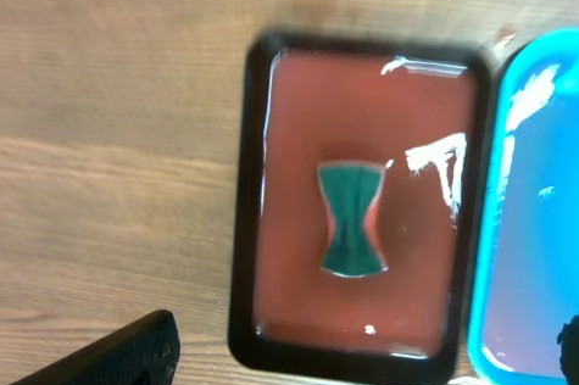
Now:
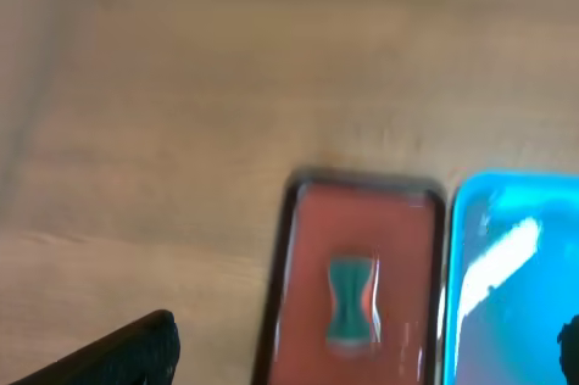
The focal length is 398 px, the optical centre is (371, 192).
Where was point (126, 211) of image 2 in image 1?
[27, 94]
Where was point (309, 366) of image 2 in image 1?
[302, 295]
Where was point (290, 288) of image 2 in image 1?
[270, 200]
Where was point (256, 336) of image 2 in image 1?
[233, 260]
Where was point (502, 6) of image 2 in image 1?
out of view
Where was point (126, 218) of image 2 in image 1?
[30, 105]
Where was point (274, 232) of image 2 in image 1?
[241, 122]
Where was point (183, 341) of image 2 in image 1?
[143, 266]
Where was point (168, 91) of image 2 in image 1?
out of view
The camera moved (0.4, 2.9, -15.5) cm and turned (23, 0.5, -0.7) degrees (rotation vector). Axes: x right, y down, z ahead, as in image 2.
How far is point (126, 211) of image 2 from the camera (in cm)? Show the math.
Same point in image 1: (27, 94)
Lens distortion: small
Corrected for the turn = (27, 94) rotated by (-23, -0.5, 0.7) degrees = (28, 252)
Parallax in x = 28 − 126 = -98 px
Pixels from centre = 28 − 371 = -343 px
Depth = (focal length × move right − pixels from centre × move ahead) / parallax = (398 × 0.4 − (-343) × (-15.5)) / (-98) = (159.2 − 5316.5) / (-98) = -5157.3 / (-98) = 52.6 cm
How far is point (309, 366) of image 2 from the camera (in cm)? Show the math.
Same point in image 1: (302, 295)
Lens distortion: small
Corrected for the turn = (302, 295) rotated by (-23, -0.5, 0.7) degrees = (280, 497)
Parallax in y = 497 − 366 = 131 px
Pixels from centre = 497 − 192 = 305 px
Depth = (focal length × move down − pixels from centre × move ahead) / parallax = (398 × 2.9 − 305 × (-15.5)) / 131 = (1154.2 − (-4727.5)) / 131 = 5881.7 / 131 = 44.9 cm
